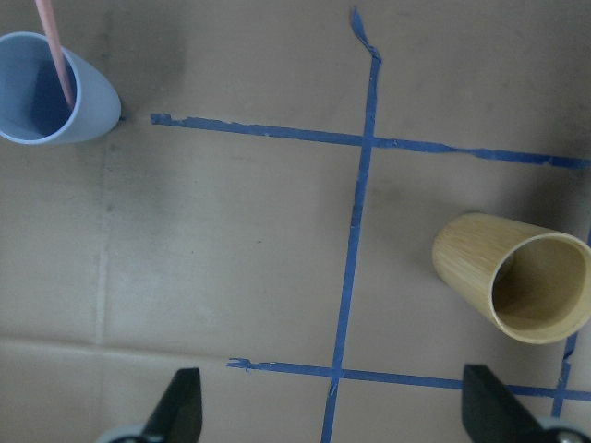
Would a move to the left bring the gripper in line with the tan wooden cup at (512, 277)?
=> No
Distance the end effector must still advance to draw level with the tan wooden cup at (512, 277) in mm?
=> 243 mm
